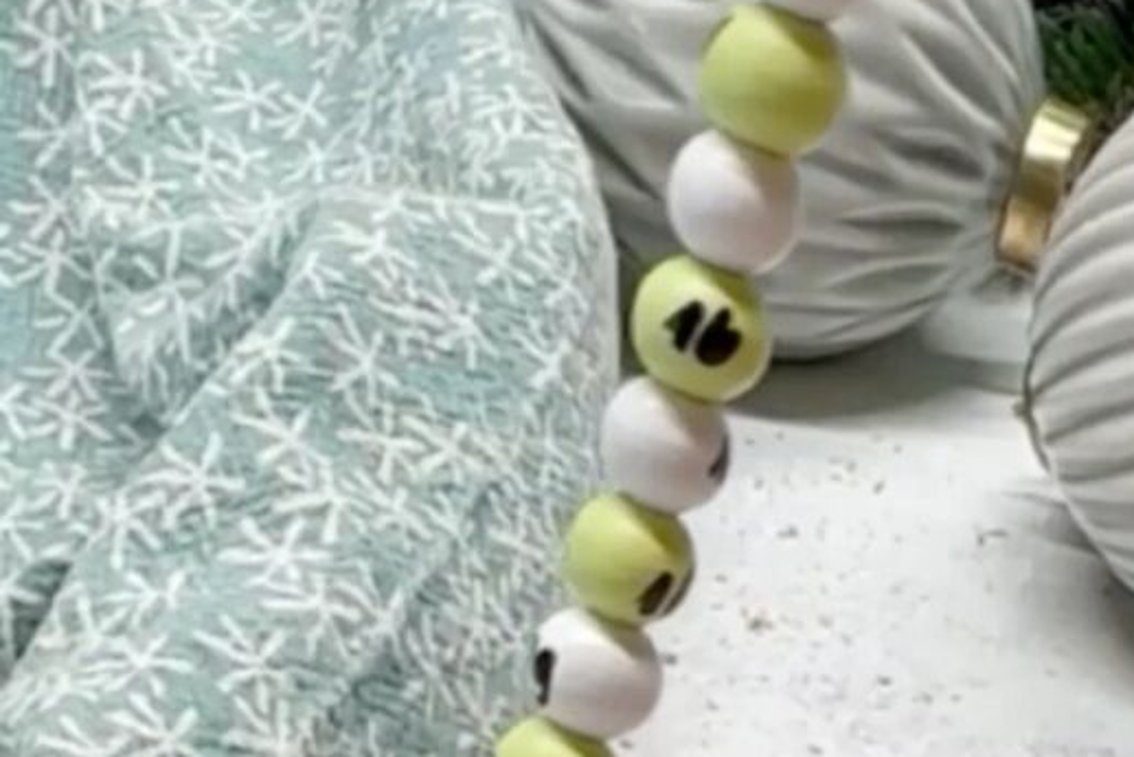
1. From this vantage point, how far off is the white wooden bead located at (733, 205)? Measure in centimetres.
46.0 centimetres
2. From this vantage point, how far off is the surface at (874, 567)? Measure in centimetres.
72.5 centimetres
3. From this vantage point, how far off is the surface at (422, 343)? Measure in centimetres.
63.1 centimetres
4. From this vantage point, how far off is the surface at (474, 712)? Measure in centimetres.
61.5 centimetres
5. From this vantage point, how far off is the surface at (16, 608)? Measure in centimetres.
63.4 centimetres
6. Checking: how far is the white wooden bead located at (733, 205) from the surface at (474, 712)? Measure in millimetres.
165 millimetres
